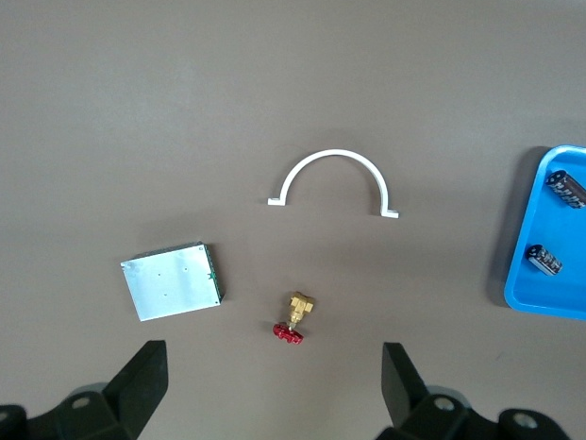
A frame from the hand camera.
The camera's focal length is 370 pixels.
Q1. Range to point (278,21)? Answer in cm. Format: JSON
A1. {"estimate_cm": 52.0}

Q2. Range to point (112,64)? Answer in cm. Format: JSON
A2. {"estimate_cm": 52.9}

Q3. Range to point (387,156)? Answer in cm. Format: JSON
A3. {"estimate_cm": 55.7}

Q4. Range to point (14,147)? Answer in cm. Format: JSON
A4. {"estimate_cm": 54.9}

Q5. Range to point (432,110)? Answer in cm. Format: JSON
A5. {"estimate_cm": 54.5}

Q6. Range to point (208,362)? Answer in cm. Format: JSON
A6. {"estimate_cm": 61.8}

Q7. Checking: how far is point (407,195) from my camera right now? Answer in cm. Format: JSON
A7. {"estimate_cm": 56.8}

